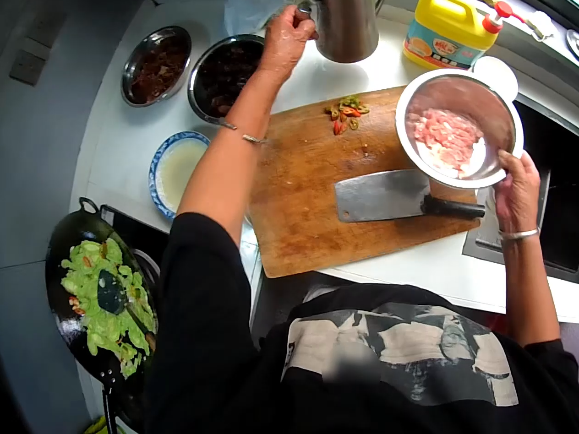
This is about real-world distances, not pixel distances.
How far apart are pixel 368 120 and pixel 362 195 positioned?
145mm

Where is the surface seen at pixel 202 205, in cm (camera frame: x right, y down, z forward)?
(-9.7, -1.2, 30.3)

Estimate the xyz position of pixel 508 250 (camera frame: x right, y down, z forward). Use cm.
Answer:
(29.5, 4.9, 29.7)

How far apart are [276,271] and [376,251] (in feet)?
0.637

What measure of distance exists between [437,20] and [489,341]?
18.47 inches

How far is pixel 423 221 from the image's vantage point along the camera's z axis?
48.5 centimetres

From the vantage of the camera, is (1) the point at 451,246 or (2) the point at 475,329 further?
(1) the point at 451,246

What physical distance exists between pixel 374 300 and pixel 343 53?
1.379ft

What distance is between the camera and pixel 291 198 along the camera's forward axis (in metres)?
0.533

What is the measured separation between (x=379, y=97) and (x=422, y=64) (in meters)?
0.125

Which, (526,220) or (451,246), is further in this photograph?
(451,246)

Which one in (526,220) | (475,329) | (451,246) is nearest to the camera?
(475,329)

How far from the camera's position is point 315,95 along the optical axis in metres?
0.543

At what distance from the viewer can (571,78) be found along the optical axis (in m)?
0.337

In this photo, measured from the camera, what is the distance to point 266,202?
534 mm

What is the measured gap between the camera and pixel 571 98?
365 mm

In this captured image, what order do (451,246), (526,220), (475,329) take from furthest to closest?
(451,246)
(526,220)
(475,329)

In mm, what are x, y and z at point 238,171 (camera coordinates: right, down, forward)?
(-61, -53, 325)

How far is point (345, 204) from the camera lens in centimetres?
51.2

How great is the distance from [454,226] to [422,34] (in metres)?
0.375

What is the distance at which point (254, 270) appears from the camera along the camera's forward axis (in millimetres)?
564

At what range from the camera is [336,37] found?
1.260ft
